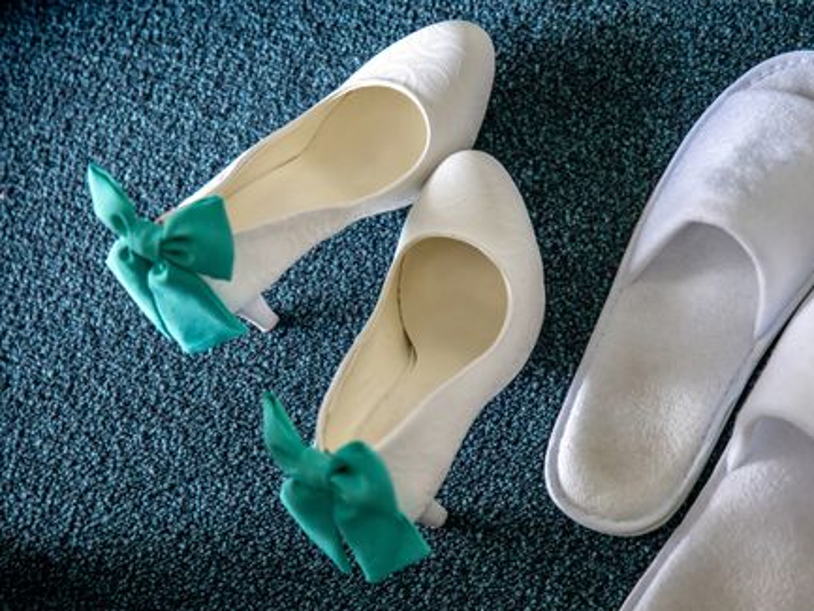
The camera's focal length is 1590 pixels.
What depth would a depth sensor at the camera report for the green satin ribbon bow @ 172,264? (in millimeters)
787mm

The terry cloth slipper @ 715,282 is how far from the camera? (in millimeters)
855mm

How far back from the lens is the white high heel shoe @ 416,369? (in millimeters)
858mm

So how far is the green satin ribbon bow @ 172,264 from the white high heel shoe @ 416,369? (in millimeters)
147mm

